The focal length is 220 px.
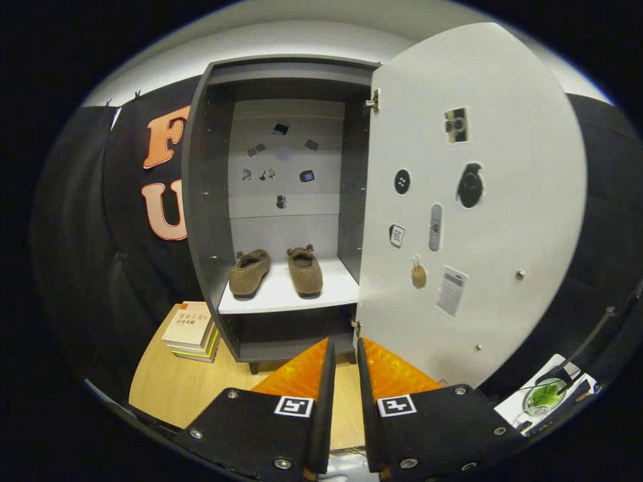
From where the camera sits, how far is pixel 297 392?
7.6 centimetres

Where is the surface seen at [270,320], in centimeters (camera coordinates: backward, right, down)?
(-64.5, -16.9, 28.9)

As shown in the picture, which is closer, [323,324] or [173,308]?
[323,324]

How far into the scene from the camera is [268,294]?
49.4 cm

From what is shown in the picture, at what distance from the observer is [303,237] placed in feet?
2.305

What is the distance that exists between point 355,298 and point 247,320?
1.276 feet

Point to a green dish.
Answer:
(544, 395)

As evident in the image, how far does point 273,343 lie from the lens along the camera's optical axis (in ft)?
1.791

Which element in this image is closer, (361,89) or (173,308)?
(361,89)

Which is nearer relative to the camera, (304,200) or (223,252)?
(223,252)

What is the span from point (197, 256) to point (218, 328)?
0.209 meters

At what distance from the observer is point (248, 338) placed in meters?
0.563

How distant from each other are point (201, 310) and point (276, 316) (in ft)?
0.986

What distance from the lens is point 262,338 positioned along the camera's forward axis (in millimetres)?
565

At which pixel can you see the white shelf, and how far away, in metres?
[284,298], 0.479 metres

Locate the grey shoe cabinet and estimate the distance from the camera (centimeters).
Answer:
[209, 201], 44.0 centimeters

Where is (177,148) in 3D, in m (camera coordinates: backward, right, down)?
(-0.628, -0.556, -0.402)

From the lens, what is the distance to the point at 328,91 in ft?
1.479

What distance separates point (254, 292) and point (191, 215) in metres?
0.261

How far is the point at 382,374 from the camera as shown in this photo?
0.089m
